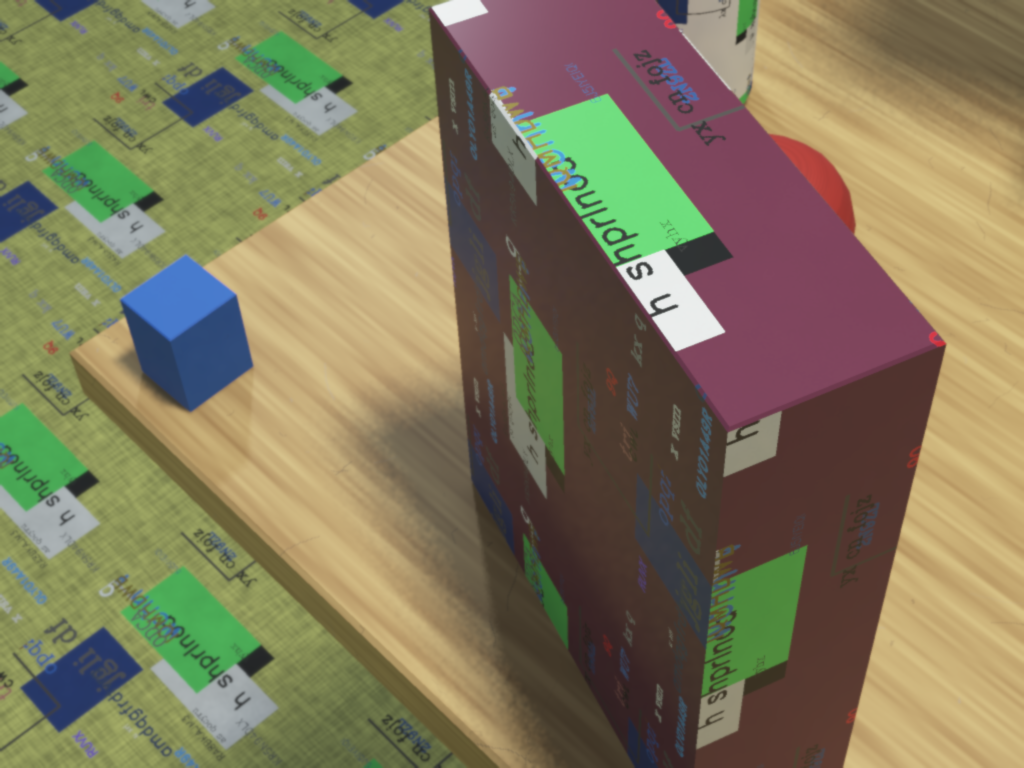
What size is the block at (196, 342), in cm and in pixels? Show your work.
Real span ≈ 5.2 cm
Edges: (152, 277), (225, 385)
Apparent span = √((225 − 152)² + (385 − 277)²) = 130 px
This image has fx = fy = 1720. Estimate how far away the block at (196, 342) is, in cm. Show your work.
Depth = focal length × real span ÷ apparent span = 1720 × 5.2 ÷ 130 = 68.8 cm
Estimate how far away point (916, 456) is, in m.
0.425
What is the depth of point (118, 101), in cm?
211.4
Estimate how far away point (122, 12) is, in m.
2.225
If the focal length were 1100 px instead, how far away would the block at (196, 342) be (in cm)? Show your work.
Depth = focal length × real span ÷ apparent span = 1100 × 5.2 ÷ 130 = 44.0 cm
